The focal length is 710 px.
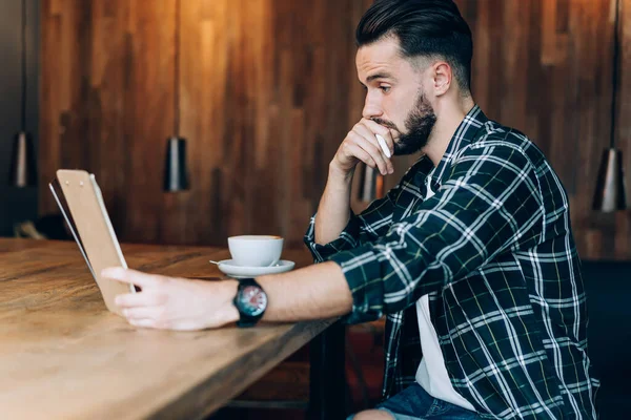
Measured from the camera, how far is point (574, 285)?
4.38ft

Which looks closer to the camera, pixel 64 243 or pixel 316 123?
pixel 64 243

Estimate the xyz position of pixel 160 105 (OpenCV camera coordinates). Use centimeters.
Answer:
(-104, -70, 476)

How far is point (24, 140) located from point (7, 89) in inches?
32.8

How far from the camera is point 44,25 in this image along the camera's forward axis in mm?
4945

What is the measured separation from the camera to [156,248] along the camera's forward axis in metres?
2.07

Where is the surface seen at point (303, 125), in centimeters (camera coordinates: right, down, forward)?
(-8, -55, 456)

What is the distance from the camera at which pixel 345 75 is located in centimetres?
449

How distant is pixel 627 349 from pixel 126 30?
379 cm

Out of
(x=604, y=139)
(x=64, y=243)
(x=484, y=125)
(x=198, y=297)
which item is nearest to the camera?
(x=198, y=297)

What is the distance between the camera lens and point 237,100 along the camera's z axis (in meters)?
4.64

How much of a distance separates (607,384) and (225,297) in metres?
1.77

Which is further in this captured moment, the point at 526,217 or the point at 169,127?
the point at 169,127

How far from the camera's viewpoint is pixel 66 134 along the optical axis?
16.3ft

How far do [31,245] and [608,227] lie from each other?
3.33m

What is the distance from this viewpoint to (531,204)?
48.1 inches

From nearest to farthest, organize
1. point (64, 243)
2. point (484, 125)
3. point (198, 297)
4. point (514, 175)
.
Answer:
1. point (198, 297)
2. point (514, 175)
3. point (484, 125)
4. point (64, 243)

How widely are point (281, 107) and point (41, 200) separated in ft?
6.22

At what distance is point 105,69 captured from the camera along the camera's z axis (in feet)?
15.9

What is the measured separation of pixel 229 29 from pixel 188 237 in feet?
4.63

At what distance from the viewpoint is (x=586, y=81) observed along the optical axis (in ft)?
13.8

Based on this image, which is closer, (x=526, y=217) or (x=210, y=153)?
(x=526, y=217)

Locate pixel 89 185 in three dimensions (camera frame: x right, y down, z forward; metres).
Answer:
(-0.31, -0.03, 0.97)
